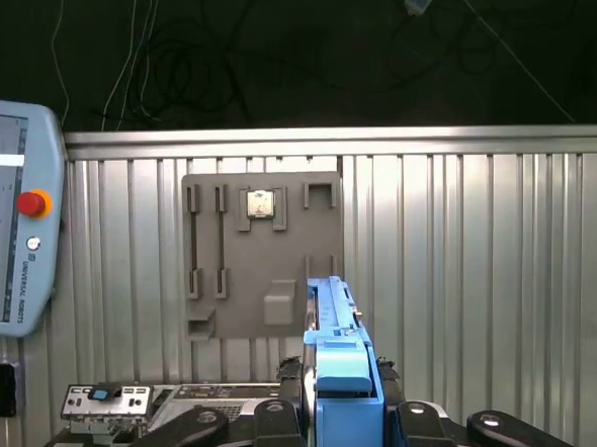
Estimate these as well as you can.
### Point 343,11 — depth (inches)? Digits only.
52.4

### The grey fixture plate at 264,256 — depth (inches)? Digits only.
20.7

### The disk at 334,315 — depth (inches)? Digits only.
7.3

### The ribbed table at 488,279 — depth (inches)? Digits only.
20.8

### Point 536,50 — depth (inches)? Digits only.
52.4

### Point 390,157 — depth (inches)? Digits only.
20.7

